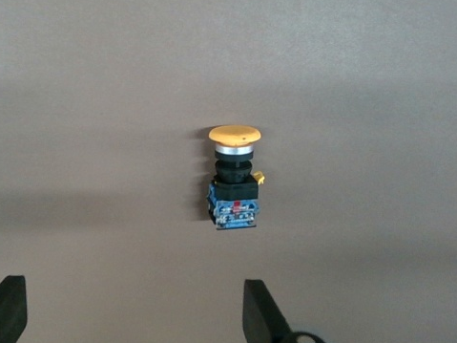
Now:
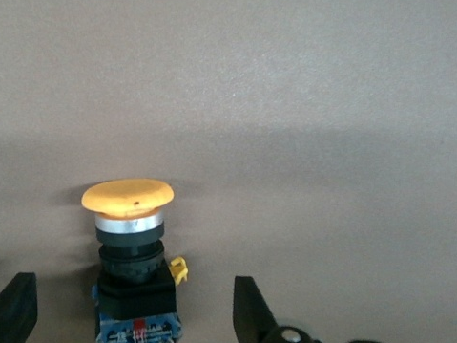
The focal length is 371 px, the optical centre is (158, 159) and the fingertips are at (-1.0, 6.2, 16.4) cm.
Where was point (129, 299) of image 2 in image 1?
[232, 190]
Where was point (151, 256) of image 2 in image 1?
[246, 168]
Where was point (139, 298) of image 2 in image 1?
[238, 190]
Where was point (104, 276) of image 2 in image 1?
[217, 178]
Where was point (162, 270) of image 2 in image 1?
[250, 177]
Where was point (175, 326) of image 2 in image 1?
[255, 206]
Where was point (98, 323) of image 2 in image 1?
[214, 203]
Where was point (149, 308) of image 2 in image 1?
[242, 195]
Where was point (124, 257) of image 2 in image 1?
[231, 167]
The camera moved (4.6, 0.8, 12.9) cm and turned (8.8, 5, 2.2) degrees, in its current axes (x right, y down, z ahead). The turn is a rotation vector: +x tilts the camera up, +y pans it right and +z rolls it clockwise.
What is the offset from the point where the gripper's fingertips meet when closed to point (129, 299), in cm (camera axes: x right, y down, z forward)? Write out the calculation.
Same point in image 1: (232, 190)
Lens distortion: small
Corrected for the turn = (232, 190) rotated by (-8.8, -5, -2.2) degrees = (202, 245)
Shift in x = 202 - 129 = 73 px
Pixels from centre = 202 - 158 = 44 px
Depth = (focal length × move right - pixels from centre × move ahead) / shift = (371 × 4.6 - 44 × 12.9) / 73 = (1706.6 - 567.6) / 73 = 1139 / 73 = 15.6 cm
Right of the camera = (x - centre x) × depth / focal length = (129 - 158) × 15.6 / 371 = -1.2 cm
Down from the camera = (y - centre y) × depth / focal length = (299 - 159) × 15.6 / 371 = 5.9 cm
Offset = (right, down, depth) - fingertips = (-1.2, 5.9, 15.6) - (-1.0, 6.2, 16.4) = (-0.2, -0.3, -0.8) cm
Is that point where the fingertips would close? yes
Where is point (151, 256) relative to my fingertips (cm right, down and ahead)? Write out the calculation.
Same point in image 1: (246, 168)
Lens distortion: small
Corrected for the turn = (246, 168) rotated by (-8.8, -5, -2.2) degrees = (215, 222)
Shift in x = 215 - 151 = 64 px
Pixels from centre = 215 - 158 = 57 px
Depth = (focal length × move right - pixels from centre × move ahead) / shift = (371 × 4.6 - 57 × 12.9) / 64 = (1706.6 - 735.3) / 64 = 971.3 / 64 = 15.2 cm
Right of the camera = (x - centre x) × depth / focal length = (151 - 158) × 15.2 / 371 = -0.3 cm
Down from the camera = (y - centre y) × depth / focal length = (256 - 159) × 15.2 / 371 = 4.0 cm
Offset = (right, down, depth) - fingertips = (-0.3, 4.0, 15.2) - (-1.0, 6.2, 16.4) = (0.7, -2.2, -1.2) cm
Is that point where the fingertips would close? no
